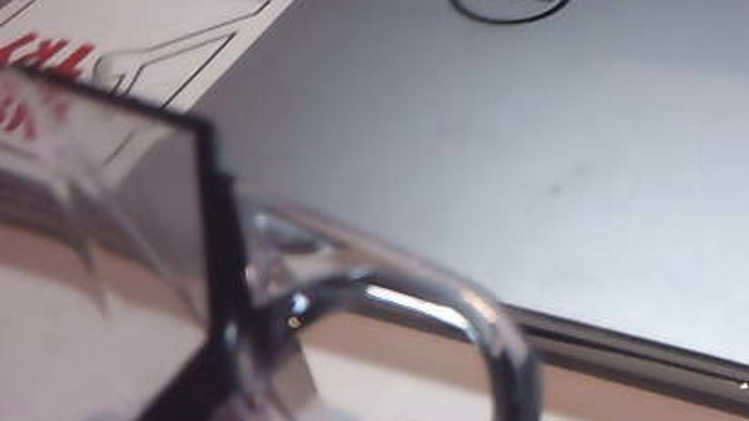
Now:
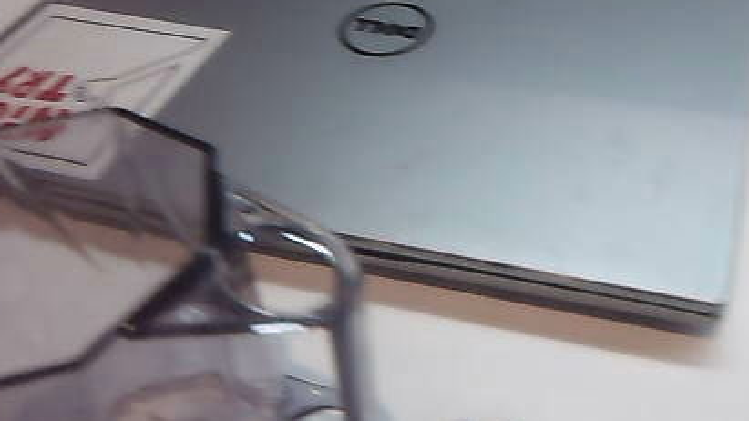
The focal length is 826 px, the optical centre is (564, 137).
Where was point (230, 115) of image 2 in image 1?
[298, 106]
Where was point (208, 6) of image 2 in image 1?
out of view
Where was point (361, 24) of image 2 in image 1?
out of view
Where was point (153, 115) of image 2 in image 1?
[193, 102]
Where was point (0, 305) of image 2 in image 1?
out of view
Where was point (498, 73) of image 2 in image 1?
[679, 50]
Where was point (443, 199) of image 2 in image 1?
[620, 243]
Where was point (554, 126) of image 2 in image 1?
out of view
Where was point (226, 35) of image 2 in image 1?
out of view
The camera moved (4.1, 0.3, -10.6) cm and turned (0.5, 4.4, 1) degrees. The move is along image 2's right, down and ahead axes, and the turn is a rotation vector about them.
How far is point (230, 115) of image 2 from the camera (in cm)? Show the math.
Match in image 1: (298, 106)
Lens distortion: small
Without the rotation = (298, 106) rotated by (-0.5, -4.4, -1) degrees = (226, 118)
Parallax in x = 226 - 230 = -4 px, too small to triangulate
Depth: about 32.1 cm
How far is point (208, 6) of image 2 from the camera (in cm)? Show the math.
Match in image 1: out of view, so can't triangulate
Depth: about 37.3 cm
